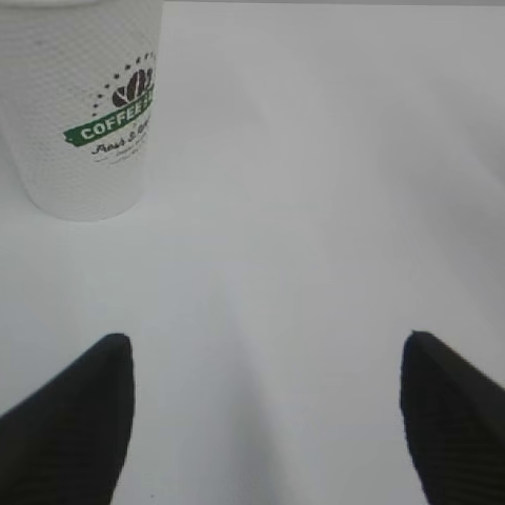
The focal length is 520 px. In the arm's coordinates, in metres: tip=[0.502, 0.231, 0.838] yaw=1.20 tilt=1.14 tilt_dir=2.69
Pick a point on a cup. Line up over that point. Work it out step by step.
Cup: pixel (69, 104)
Going straight down, the gripper lands at: (224, 490)
Offset right in the image ≈ -0.073 m
Offset up in the image ≈ 0.108 m
Image right, in the arm's axes = (cos(yaw), sin(yaw)) = (cos(1.20), sin(1.20)) = (0.362, 0.932)
Image up, in the arm's axes = (-sin(yaw), cos(yaw)) = (-0.932, 0.362)
Move = offset right * image right + offset up * image up = -0.073 * (0.362, 0.932) + 0.108 * (-0.932, 0.362) = (-0.127, -0.029) m
Target = tip + move = (0.502, 0.231) + (-0.127, -0.029) = (0.375, 0.202) m
Length of the move = sqrt((-0.127)^2 + (-0.029)^2) = 0.130 m
Lined up before the move (within 0.02 m)? 0.130 >= 0.02, so no
